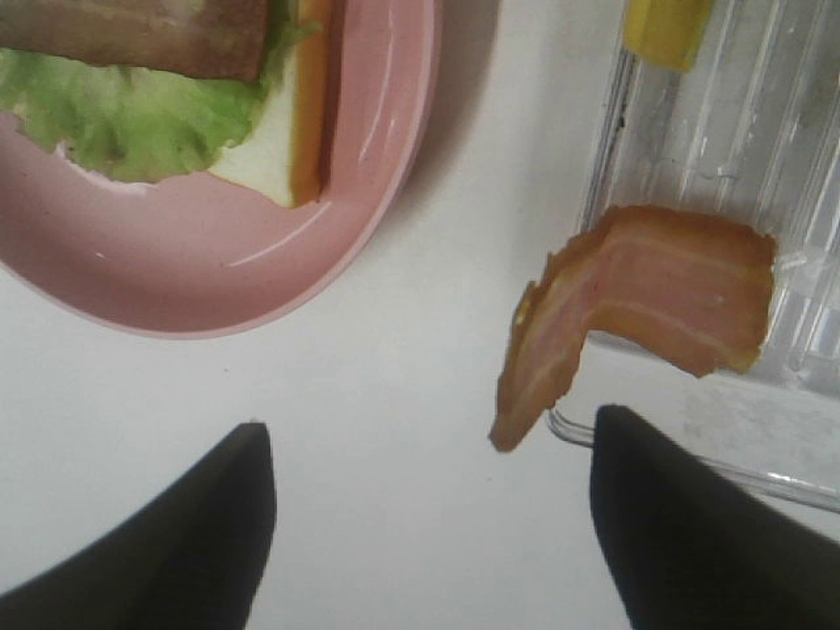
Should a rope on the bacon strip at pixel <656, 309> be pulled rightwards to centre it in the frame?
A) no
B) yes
A

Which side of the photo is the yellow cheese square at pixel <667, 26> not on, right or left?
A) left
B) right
A

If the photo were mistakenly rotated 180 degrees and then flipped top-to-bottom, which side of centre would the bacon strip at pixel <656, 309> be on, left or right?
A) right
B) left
B

